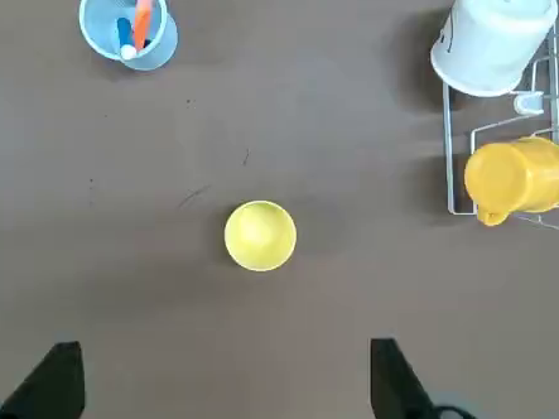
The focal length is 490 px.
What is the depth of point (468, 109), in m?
0.586
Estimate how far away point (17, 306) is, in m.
0.617
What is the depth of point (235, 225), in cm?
55.7
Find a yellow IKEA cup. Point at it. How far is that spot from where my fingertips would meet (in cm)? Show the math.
Where the fingertips would meet: at (231, 342), depth ~ 15.6 cm
Yellow IKEA cup: at (524, 174), depth ~ 43.3 cm
Forward = object depth - fingertip depth = 43.3 - 15.6 = 27.7 cm
Right of the fingertips ~ 24.6 cm
Down from the fingertips ~ -5.2 cm
Straight-line distance = sqrt(forward**2 + right**2 + down**2) = sqrt(27.7**2 + 24.6**2 + (-5.2)**2) = 37.4 cm
